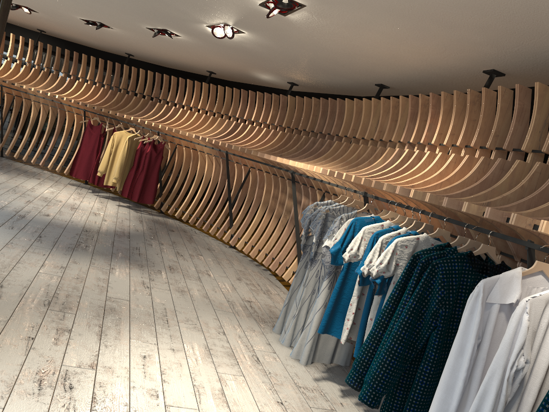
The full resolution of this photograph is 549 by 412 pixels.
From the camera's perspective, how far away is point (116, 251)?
5.71 metres

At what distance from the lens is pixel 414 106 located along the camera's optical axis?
16.4ft

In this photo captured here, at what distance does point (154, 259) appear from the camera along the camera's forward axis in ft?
19.1

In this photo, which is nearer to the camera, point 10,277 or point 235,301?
point 10,277

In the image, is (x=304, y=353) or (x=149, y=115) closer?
(x=304, y=353)

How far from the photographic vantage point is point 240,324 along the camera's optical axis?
14.7 feet

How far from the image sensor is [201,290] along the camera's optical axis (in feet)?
16.9

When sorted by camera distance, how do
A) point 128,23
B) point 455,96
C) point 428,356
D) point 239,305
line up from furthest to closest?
1. point 128,23
2. point 239,305
3. point 455,96
4. point 428,356

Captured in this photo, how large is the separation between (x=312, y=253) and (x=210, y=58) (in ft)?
15.6

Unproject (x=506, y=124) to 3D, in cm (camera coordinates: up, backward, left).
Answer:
(62, -382, -178)

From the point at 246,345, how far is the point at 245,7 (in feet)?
9.92

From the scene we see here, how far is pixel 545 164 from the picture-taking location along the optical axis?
331cm

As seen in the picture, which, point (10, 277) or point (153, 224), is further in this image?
point (153, 224)

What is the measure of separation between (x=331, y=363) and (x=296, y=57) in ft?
11.9

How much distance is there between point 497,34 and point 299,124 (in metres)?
4.06

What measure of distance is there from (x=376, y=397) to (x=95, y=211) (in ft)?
19.7

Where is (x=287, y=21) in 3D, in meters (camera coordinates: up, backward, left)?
(1.74, -4.68, -0.12)

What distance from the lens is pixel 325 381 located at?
3770 mm

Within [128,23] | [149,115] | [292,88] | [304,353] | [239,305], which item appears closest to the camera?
[304,353]

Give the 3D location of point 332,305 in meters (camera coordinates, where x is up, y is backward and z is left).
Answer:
(-0.72, -3.60, -0.42)

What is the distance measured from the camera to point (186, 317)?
425cm

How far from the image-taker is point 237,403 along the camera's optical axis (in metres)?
3.05

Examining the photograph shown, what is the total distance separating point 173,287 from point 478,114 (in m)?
3.24
